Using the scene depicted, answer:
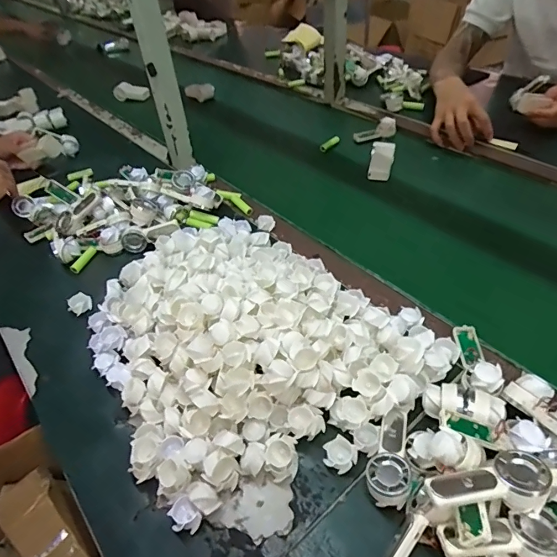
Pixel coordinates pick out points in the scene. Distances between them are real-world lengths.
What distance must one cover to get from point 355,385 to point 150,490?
0.229m

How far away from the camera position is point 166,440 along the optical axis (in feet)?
1.438

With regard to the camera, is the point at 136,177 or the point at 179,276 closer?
the point at 179,276

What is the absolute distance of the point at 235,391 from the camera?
1.401ft

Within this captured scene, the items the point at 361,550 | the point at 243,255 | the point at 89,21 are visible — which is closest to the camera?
the point at 361,550

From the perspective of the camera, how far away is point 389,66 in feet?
3.729

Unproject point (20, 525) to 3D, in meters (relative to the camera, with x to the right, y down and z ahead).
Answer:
(-0.510, 0.488, 0.833)

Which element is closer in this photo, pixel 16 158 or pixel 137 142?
pixel 16 158

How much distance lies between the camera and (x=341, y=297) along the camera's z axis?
515 mm

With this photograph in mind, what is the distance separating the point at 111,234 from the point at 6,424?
61.8 cm

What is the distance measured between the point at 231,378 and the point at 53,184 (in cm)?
51.9

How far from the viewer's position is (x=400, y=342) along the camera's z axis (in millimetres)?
457

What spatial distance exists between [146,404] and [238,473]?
0.421 feet

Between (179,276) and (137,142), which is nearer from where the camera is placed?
(179,276)

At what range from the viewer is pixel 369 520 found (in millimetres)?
381

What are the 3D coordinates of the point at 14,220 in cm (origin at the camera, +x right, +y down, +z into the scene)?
(-48.6, -10.6, 77.6)

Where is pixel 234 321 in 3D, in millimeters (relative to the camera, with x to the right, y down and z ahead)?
(-49, 47, 461)

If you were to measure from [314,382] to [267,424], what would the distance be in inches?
2.62

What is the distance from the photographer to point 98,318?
0.566 m

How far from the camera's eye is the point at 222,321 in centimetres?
46.2

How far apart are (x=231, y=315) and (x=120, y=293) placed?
203mm

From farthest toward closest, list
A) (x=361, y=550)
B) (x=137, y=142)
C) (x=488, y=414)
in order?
(x=137, y=142), (x=488, y=414), (x=361, y=550)

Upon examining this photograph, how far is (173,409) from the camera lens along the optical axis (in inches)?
17.85
